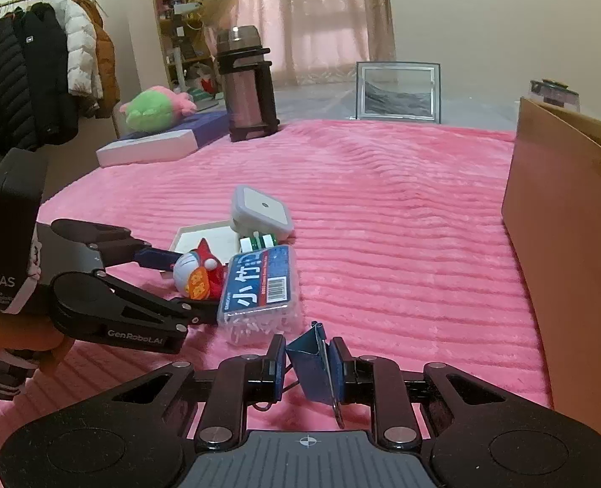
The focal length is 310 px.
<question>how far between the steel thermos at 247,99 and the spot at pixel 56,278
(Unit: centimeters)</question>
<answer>63</answer>
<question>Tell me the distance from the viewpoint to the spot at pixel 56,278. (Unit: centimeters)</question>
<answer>14</answer>
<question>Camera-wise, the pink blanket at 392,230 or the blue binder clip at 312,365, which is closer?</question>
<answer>blue binder clip</answer>
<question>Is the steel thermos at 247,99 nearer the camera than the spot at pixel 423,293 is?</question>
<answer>no</answer>
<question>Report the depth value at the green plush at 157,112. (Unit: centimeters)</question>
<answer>70</answer>
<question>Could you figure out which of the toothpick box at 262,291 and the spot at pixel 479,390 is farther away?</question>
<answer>toothpick box at 262,291</answer>
